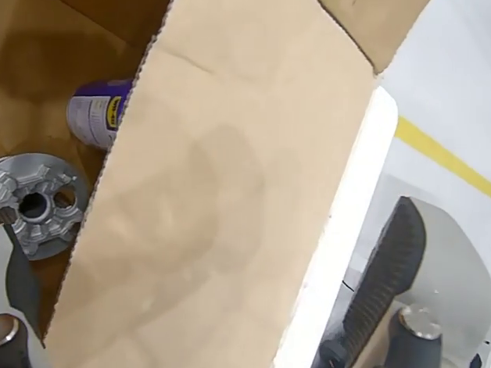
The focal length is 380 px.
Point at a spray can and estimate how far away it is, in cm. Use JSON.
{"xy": [94, 110], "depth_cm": 22.4}
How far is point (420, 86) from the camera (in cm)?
172.6
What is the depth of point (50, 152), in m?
0.262
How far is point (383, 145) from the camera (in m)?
0.529
